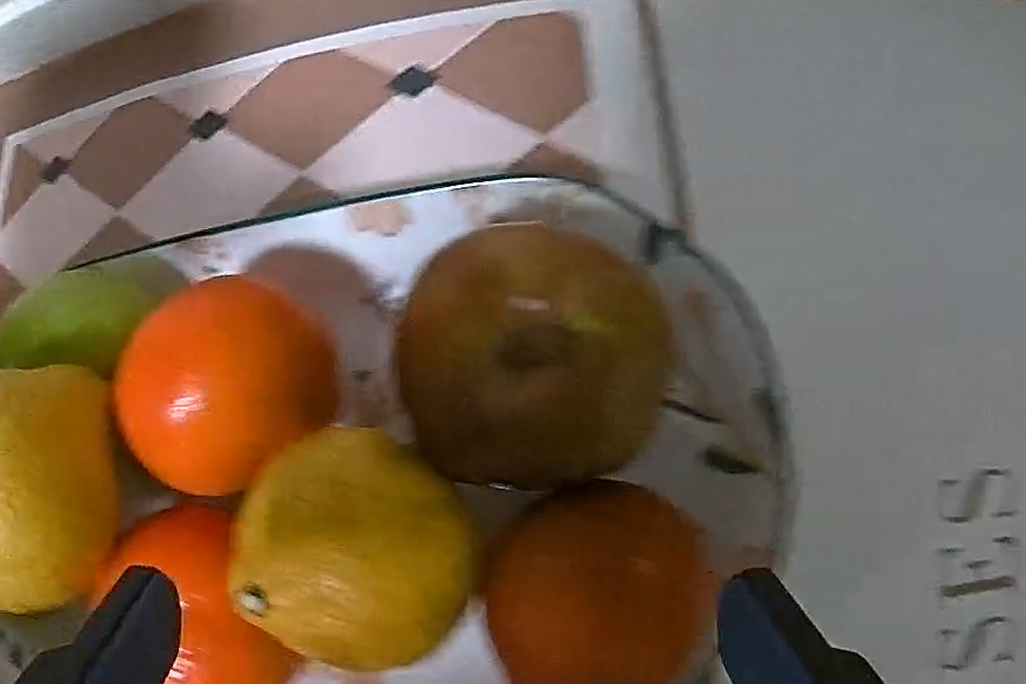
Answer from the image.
1. gripper aperture needed for the yellow lemon located at (349, 550)? In centimetres, please.
around 5.3 cm
2. Estimate the distance between the camera and the yellow lemon located at (349, 550). In centimetres, please.
around 14.0 cm
